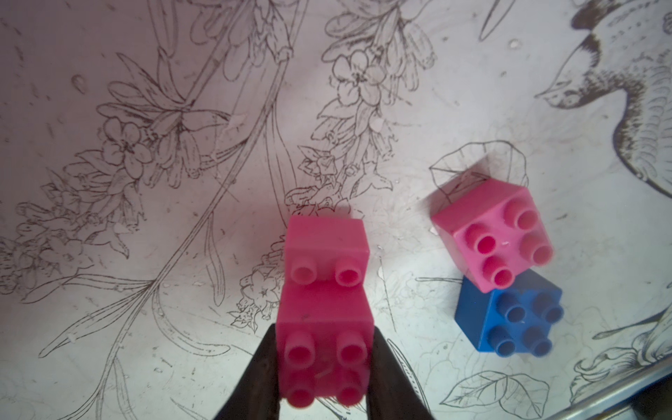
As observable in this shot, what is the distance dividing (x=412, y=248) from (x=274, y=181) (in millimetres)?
72

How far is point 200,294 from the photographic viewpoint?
4.67 inches

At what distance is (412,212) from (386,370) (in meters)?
0.063

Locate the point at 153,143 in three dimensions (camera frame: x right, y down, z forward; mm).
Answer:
(-72, -25, 99)

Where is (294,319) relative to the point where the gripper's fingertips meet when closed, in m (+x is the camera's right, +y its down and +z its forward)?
(-0.010, -0.017, -0.022)

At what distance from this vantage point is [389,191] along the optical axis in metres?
0.107

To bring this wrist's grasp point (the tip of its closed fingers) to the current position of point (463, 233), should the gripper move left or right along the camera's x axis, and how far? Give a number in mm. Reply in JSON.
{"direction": "right", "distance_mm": 54}

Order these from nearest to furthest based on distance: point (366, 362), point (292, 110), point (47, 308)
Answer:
point (366, 362) → point (292, 110) → point (47, 308)

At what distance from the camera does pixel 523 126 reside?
0.101 meters

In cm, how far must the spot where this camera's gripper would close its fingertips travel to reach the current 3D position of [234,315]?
5.4

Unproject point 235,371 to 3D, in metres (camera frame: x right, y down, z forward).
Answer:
(-0.050, 0.087, 0.132)

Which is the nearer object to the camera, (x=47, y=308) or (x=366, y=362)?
(x=366, y=362)

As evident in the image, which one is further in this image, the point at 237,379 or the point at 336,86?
the point at 237,379

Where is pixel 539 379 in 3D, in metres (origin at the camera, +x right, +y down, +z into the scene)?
(0.127, 0.096, 0.139)

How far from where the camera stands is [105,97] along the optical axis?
94 mm

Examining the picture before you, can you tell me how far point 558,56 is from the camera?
0.310 feet

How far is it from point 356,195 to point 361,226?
1.5 centimetres

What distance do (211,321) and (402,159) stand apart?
12.2cm

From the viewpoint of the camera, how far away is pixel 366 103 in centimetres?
9.7

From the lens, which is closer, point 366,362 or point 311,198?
point 366,362

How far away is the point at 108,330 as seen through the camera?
12.3 centimetres

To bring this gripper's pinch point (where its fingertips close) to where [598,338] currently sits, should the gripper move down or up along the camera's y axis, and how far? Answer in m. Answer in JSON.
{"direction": "down", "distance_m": 0.019}

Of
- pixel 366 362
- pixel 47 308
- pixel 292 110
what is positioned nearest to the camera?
pixel 366 362

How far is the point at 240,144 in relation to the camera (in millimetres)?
100

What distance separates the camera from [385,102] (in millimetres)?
97

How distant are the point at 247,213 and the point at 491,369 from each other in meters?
0.159

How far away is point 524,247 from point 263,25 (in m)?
0.129
